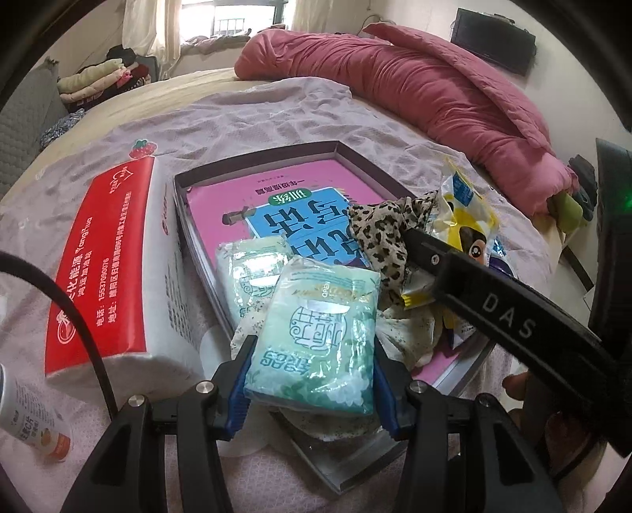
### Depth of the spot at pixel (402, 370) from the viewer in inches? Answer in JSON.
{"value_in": 3.3}

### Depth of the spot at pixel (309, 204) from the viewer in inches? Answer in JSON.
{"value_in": 9.9}

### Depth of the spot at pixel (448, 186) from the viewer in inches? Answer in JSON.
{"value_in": 5.3}

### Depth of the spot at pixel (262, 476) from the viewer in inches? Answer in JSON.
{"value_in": 4.3}

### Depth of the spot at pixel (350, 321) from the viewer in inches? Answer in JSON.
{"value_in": 3.9}

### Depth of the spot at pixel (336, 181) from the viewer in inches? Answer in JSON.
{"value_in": 11.2}

